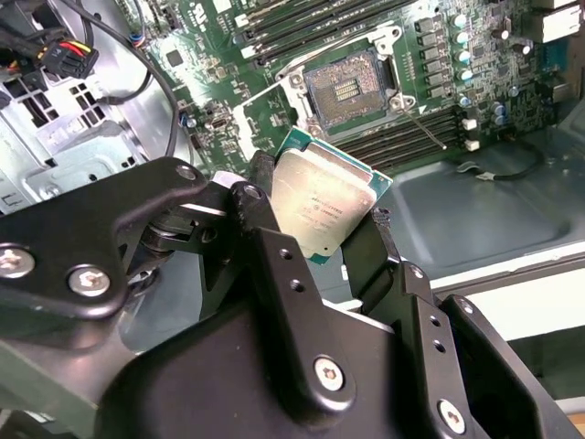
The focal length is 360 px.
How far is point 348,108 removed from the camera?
0.304m

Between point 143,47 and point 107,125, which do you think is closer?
point 107,125

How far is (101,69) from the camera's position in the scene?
1.006 feet

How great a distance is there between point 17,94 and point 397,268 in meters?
0.265

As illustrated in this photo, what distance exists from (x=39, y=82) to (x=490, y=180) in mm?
350

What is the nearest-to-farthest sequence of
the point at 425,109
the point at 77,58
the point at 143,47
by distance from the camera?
1. the point at 77,58
2. the point at 143,47
3. the point at 425,109

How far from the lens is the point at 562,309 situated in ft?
0.726

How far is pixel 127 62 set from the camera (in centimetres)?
30.2

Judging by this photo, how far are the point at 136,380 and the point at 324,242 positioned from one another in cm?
11.0

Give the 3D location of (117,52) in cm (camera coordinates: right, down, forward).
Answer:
(-14.5, -13.8, 29.8)

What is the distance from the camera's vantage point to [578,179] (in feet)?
0.814

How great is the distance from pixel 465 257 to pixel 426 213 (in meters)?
0.060

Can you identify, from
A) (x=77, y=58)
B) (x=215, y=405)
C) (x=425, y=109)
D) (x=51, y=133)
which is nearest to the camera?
(x=215, y=405)

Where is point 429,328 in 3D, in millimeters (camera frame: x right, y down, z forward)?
(35, 28, 90)

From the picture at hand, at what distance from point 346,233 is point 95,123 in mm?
258

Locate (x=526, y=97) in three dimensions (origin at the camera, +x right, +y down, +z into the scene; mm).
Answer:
(197, -100, 298)

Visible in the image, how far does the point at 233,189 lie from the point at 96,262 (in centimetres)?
5.3

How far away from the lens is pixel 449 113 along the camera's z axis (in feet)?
0.999

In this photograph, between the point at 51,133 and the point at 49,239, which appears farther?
the point at 51,133

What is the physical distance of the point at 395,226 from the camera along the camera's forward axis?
28.4cm

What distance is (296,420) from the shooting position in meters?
0.060

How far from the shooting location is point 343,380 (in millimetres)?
64

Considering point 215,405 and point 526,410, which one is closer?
point 215,405
